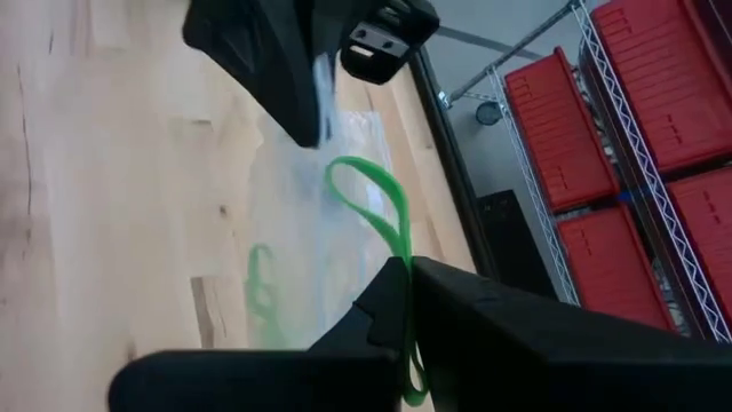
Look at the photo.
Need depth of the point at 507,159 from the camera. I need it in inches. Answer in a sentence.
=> The estimated depth of the point at 507,159 from the camera is 74 in.
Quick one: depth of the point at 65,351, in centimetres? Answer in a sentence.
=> Relative to the camera, the point at 65,351 sits at a depth of 26 cm.
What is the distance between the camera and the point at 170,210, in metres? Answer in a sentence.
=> The z-distance from the camera to the point at 170,210 is 0.33 m.
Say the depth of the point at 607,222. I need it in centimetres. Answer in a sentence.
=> The camera sees the point at 607,222 at a depth of 117 cm.
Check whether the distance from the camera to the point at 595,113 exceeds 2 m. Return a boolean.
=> false
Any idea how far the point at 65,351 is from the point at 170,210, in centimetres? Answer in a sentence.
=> The 3D distance between the point at 65,351 and the point at 170,210 comes to 13 cm.
